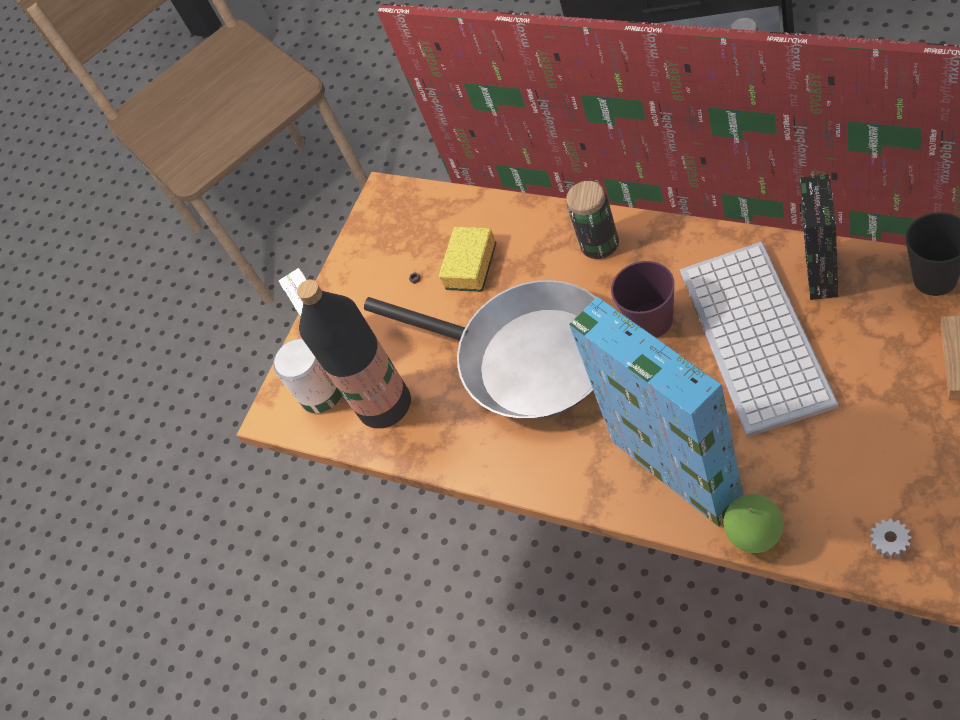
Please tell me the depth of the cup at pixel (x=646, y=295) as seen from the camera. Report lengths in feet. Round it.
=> 6 feet
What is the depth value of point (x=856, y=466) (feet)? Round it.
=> 5 feet
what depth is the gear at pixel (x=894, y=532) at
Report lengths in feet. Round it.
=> 5 feet
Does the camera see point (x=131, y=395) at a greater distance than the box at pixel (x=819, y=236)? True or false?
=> True
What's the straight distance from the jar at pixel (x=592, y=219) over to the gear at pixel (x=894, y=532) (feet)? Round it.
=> 2 feet
